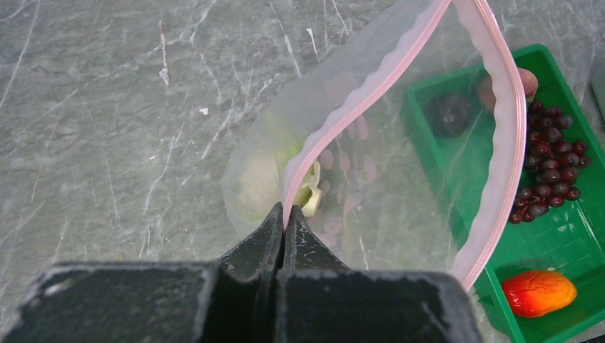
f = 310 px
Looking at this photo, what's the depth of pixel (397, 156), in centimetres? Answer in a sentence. I'd estimate 46.0cm.
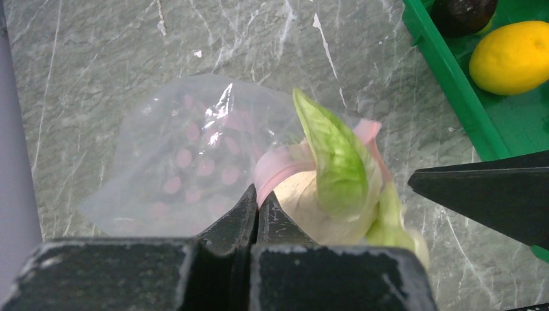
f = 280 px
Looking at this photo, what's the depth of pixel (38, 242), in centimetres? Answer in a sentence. I'd estimate 43.8cm.
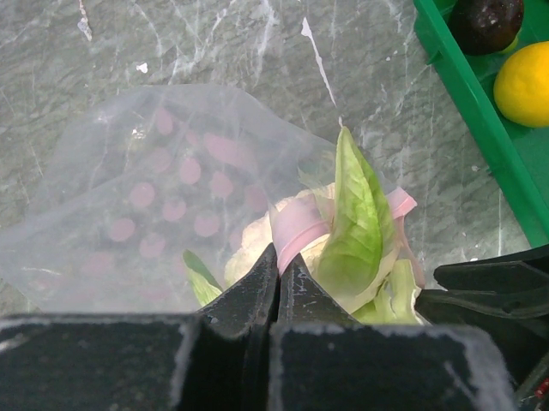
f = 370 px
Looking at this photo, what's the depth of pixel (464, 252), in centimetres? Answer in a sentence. I'd estimate 36.2cm.
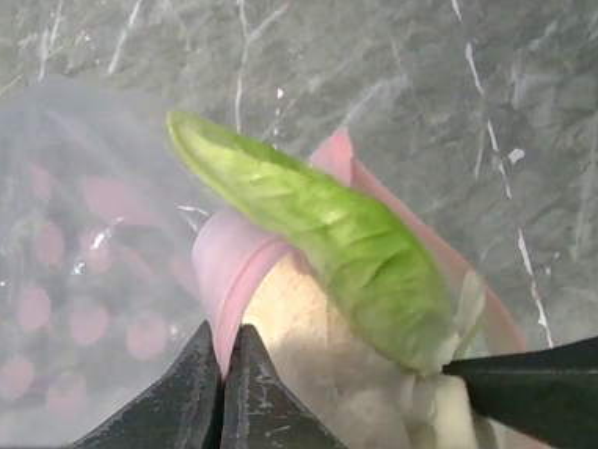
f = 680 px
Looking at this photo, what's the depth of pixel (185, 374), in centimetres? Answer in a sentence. I'd estimate 10.7cm.
